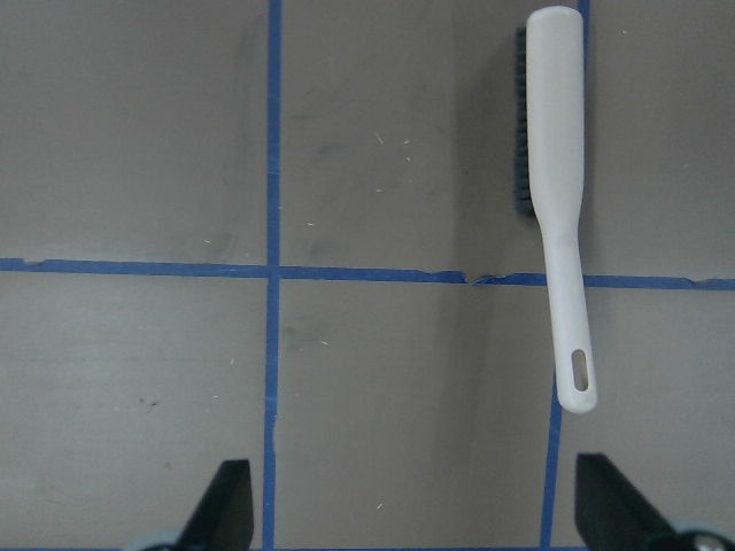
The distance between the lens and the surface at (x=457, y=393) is 17.4 in.
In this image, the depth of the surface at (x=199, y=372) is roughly 16.7 in.
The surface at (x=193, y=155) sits 15.9 in from the camera.
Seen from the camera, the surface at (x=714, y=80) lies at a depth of 16.6 in.
